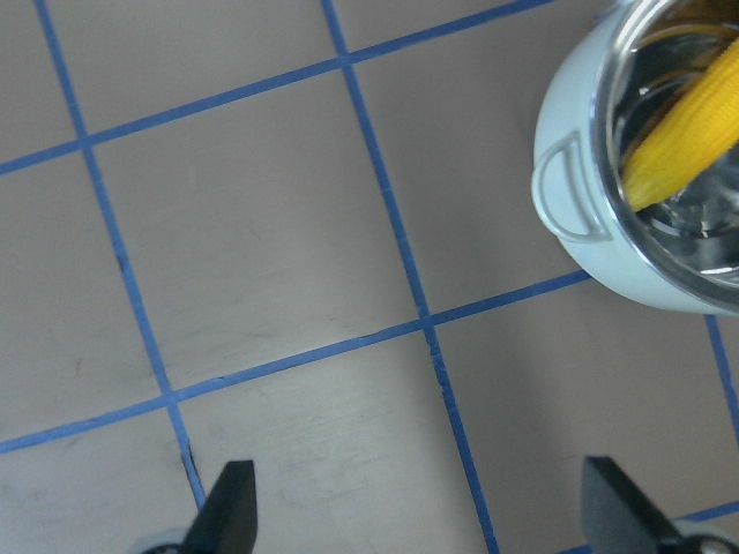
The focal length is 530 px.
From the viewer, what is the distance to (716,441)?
1.544 ft

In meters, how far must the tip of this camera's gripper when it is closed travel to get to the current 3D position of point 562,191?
0.266

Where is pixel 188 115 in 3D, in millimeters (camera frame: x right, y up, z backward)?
(-161, 138, -461)

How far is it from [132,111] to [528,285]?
1.232ft

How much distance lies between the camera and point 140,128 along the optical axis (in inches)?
18.20

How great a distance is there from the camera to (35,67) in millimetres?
461

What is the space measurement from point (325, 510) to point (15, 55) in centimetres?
48.2

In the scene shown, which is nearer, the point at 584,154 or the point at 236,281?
the point at 584,154

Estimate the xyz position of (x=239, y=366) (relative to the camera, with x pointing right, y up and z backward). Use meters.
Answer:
(-0.119, -0.080, -0.471)

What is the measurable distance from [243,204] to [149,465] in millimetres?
247

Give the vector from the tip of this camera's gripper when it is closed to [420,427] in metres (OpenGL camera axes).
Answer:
(0.029, -0.076, -0.312)

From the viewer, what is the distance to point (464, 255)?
0.465m

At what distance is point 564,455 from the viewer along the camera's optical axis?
472 mm

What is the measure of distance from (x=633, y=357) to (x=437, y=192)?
225 millimetres

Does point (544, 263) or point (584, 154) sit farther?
point (544, 263)

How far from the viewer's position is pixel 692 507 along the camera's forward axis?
0.474m

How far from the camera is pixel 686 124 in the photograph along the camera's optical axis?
37.3cm

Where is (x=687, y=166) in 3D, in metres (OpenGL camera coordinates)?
(0.220, 0.077, -0.374)

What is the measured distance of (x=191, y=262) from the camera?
46.7cm

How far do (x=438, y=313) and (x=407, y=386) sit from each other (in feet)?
0.229

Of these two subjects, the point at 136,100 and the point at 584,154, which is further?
the point at 136,100

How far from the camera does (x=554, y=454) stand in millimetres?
472

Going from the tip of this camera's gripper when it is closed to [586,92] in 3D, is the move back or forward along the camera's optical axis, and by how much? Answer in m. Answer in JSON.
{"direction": "forward", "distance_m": 0.182}

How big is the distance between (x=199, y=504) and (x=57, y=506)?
12.9cm

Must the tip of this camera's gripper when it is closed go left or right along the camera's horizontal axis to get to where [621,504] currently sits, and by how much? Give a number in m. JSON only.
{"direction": "right", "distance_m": 0.044}
